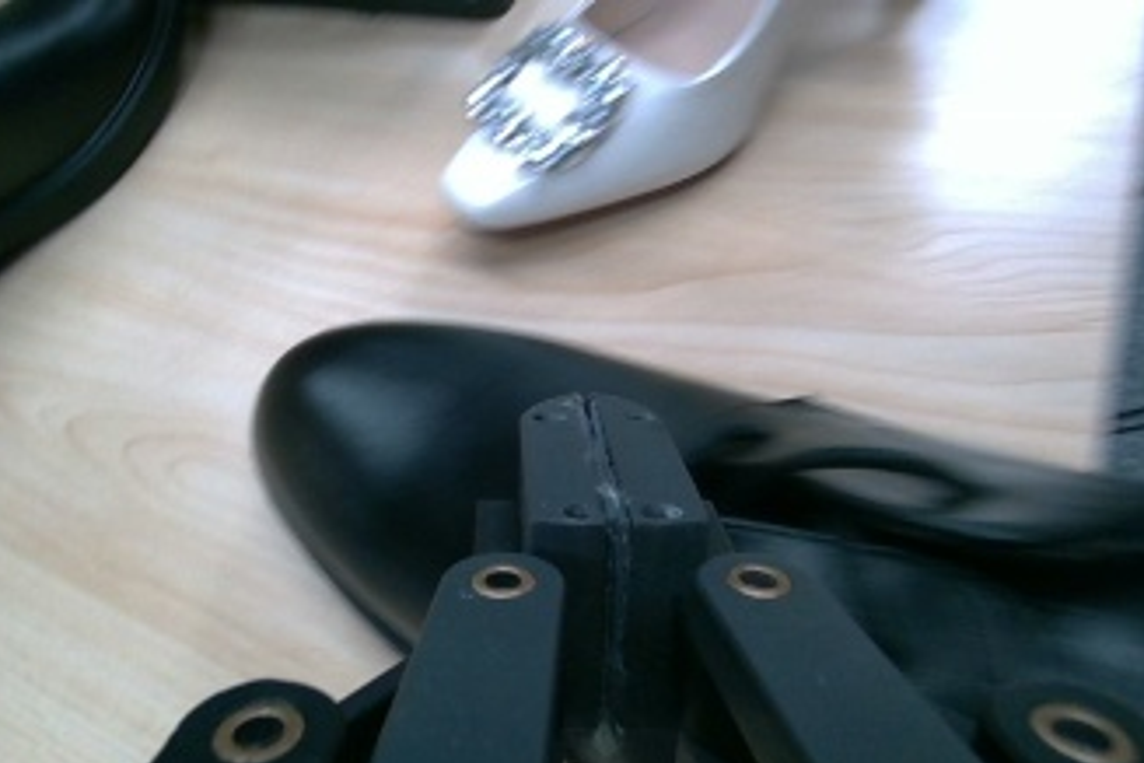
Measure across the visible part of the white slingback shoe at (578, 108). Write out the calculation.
True span ≈ 11.3 cm
Endpoints: (463, 143), (785, 47)
Span in pixels = √((785 - 463)² + (143 - 47)²) = 336 px
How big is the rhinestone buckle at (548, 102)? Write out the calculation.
True span ≈ 4.5 cm
Endpoints: (503, 148), (605, 47)
Span in pixels = √((605 - 503)² + (148 - 47)²) = 144 px
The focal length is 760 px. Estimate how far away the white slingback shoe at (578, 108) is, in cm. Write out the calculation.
Distance = focal length · true span / span in pixels = 760 · 11.3 / 336 = 25.6 cm
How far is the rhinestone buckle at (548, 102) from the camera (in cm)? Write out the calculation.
Distance = focal length · true span / span in pixels = 760 · 4.5 / 144 = 23.8 cm
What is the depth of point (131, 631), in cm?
22.4
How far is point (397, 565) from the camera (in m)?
0.176
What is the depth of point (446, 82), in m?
0.322
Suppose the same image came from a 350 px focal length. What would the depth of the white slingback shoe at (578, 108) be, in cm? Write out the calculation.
Distance = focal length · true span / span in pixels = 350 · 11.3 / 336 = 11.8 cm
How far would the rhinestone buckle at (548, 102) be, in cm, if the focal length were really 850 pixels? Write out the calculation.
Distance = focal length · true span / span in pixels = 850 · 4.5 / 144 = 26.6 cm
